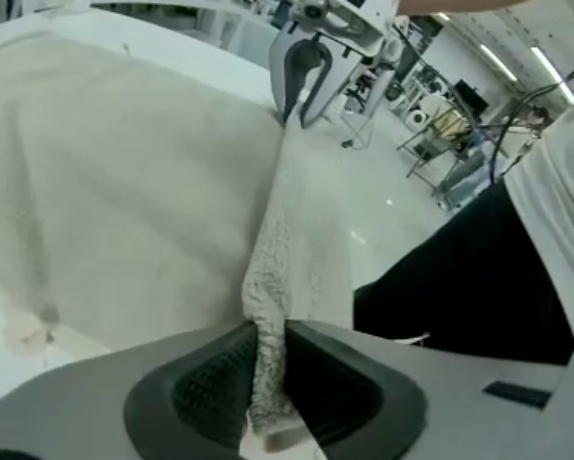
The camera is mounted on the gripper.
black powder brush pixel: Not in this picture
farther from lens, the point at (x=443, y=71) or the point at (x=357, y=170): The point at (x=443, y=71)
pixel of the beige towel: (x=84, y=200)
